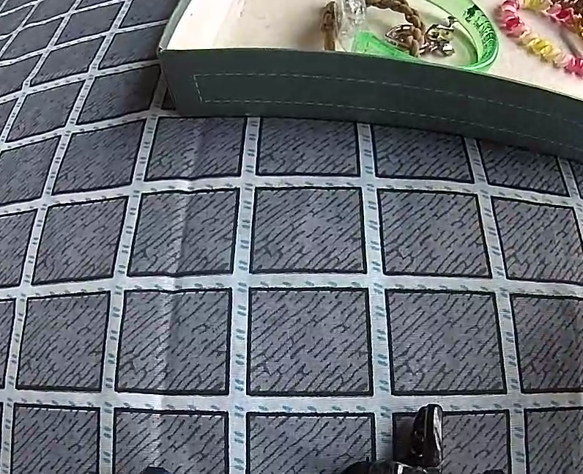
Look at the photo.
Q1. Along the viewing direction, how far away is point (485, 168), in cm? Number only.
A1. 16.3

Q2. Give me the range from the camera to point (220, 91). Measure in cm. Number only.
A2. 16.6

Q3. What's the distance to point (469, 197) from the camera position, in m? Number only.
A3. 0.156

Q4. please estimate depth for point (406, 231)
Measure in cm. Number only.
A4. 15.0

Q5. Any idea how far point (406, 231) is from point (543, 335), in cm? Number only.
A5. 5.8

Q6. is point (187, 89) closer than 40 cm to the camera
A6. Yes.

